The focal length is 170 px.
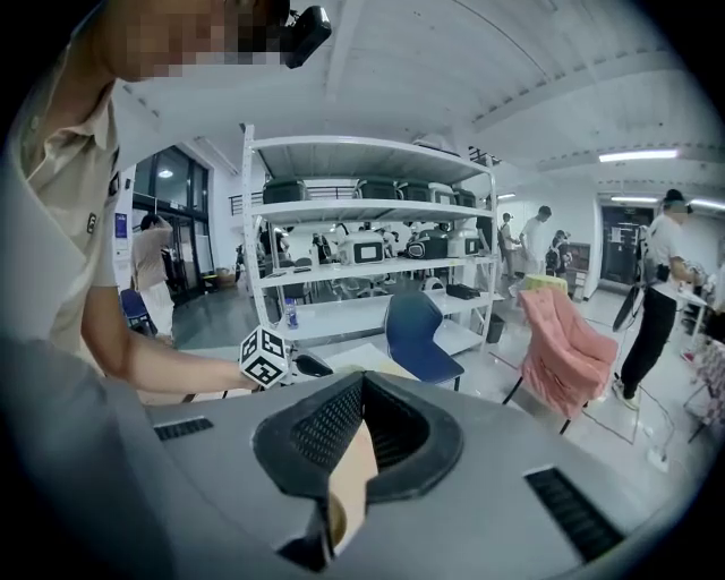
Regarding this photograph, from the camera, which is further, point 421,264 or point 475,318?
point 475,318

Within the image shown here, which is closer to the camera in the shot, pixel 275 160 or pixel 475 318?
pixel 275 160

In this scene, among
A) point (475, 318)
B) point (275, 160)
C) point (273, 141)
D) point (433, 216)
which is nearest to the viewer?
point (273, 141)

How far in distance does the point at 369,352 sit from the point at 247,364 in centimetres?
46.4

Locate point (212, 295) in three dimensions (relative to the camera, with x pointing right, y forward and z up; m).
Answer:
(-4.505, 4.042, -0.220)

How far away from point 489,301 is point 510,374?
29.36 inches

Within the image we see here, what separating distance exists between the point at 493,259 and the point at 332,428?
5.953 feet

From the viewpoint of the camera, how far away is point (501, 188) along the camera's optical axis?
11.809 feet

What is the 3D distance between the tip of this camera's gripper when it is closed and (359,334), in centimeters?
189.8

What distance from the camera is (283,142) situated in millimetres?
764

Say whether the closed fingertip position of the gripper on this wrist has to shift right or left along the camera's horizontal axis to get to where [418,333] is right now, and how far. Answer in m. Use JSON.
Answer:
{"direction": "right", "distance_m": 0.393}

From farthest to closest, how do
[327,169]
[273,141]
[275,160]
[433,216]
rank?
[433,216] > [327,169] > [275,160] > [273,141]

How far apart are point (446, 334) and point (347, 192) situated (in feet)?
20.789

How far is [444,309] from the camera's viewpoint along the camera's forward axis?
137.9cm

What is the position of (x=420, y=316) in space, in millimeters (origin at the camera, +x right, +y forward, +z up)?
(396, 1173, -206)

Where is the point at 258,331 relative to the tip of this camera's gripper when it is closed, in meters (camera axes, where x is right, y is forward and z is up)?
(-0.190, 0.174, -0.028)

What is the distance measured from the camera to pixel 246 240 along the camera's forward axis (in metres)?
0.839

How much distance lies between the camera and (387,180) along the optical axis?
115.0cm

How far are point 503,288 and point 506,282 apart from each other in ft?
1.968

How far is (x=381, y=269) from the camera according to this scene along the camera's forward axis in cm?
110.7

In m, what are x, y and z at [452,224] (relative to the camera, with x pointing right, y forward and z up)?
(1.056, 1.868, 0.761)

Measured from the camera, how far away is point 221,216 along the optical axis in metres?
4.983

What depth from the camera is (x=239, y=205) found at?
5.674 metres

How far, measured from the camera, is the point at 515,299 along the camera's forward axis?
2845 millimetres

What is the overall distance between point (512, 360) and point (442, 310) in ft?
3.537

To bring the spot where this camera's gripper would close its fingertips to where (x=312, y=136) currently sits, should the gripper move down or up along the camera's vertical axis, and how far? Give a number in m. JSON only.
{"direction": "up", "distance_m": 0.967}

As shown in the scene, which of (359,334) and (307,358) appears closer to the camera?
(307,358)
